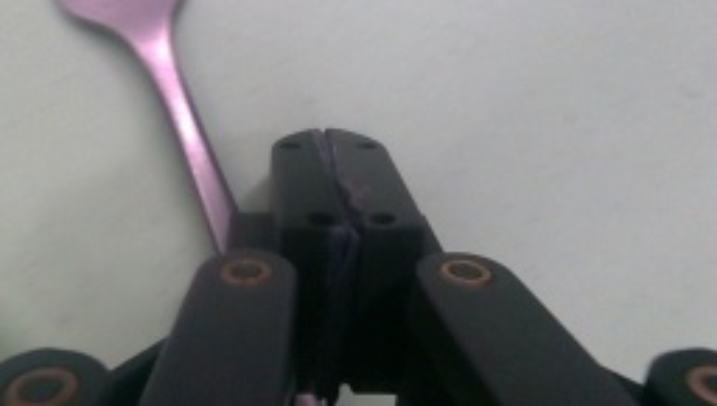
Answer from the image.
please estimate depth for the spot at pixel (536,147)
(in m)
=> 0.126 metres
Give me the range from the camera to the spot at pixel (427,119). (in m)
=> 0.118 metres
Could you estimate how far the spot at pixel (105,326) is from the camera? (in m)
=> 0.098 metres
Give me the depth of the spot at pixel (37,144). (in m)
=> 0.096 metres
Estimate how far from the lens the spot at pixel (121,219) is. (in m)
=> 0.100 metres
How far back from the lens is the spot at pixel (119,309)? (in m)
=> 0.099 metres
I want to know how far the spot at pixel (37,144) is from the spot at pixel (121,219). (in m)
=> 0.018 metres
